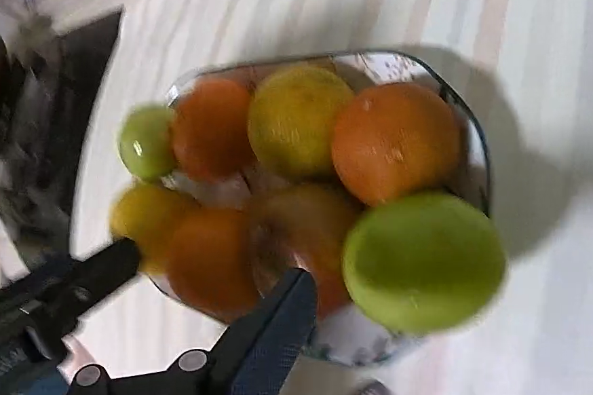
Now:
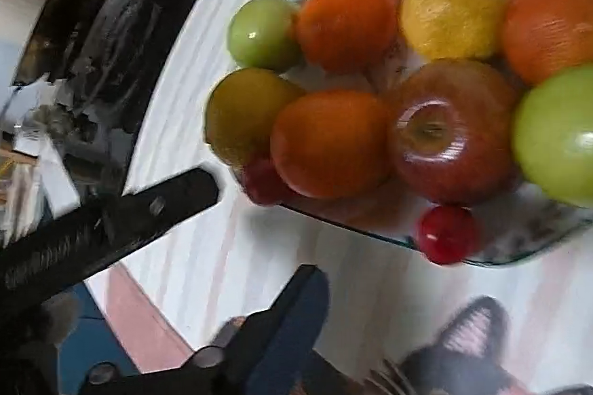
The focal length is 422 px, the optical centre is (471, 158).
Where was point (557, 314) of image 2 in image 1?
[436, 393]
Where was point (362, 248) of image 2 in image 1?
hidden
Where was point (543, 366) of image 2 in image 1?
out of view
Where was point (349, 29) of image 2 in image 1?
[211, 145]
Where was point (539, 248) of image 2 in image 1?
[398, 350]
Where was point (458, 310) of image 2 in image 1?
[354, 392]
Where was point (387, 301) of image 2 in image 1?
[295, 383]
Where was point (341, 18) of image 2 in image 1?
[203, 135]
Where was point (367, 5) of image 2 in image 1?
[225, 118]
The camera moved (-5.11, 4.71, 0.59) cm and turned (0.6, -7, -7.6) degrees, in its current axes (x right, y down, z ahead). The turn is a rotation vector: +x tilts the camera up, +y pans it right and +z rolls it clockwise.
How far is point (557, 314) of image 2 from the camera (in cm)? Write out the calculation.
Match in image 1: (436, 393)
Lens distortion: too large to triangulate
Depth ≈ 18.7 cm
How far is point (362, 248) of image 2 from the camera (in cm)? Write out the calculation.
Match in image 1: hidden, so can't triangulate
Depth ≈ 23.1 cm
